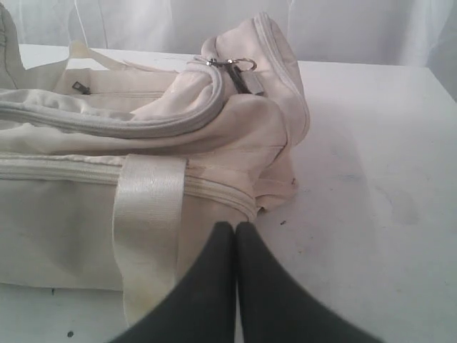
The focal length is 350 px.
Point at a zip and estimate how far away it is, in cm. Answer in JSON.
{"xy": [16, 167], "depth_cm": 21.8}
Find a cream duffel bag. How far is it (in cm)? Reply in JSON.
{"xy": [126, 157], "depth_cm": 22.6}
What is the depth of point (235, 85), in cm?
29.7
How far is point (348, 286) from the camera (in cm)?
29.1
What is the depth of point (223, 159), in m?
0.24
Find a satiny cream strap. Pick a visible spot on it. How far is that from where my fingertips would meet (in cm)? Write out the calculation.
Where the fingertips would meet: pixel (231, 255), depth ≈ 12.0 cm
Satiny cream strap: pixel (148, 203), depth ≈ 20.1 cm
Forward = object depth - fingertip depth = 20.1 - 12.0 = 8.1 cm
Right of the fingertips ≈ -4.7 cm
Down from the fingertips ≈ -0.7 cm
Total distance = √(forward² + right² + down²) = √(8.1² + (-4.7)² + (-0.7)²) = 9.4 cm
